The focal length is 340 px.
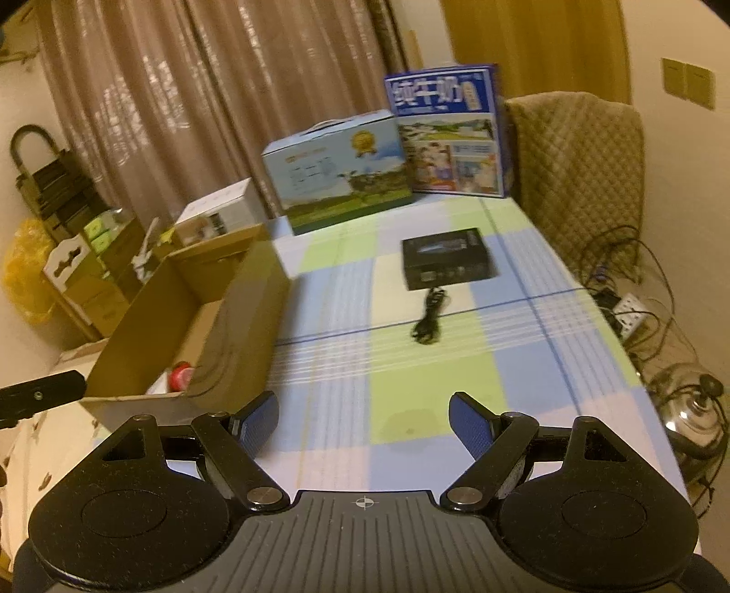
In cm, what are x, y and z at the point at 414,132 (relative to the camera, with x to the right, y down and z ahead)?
(10.6, -38.1, 63.3)

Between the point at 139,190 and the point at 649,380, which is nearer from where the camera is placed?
the point at 649,380

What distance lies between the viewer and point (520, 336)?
0.388 m

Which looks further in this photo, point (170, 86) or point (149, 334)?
point (170, 86)

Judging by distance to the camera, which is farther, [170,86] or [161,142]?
[161,142]

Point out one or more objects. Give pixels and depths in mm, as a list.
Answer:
- black box [446,264]: 466 mm

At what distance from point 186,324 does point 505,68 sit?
86.2 cm

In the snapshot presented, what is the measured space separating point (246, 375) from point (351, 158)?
0.466m

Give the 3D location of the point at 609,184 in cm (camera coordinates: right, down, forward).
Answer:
(63.5, -34.1, 66.6)

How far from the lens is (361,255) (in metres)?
0.608

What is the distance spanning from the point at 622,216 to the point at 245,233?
3.055ft

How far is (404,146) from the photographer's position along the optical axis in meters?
0.669

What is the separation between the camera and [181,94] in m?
1.214

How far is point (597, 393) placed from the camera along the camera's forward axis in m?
0.298

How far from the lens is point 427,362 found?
40.0 centimetres

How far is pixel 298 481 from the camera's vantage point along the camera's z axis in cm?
32.4

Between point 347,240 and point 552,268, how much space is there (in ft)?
1.257

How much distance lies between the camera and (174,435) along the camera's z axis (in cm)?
8.0
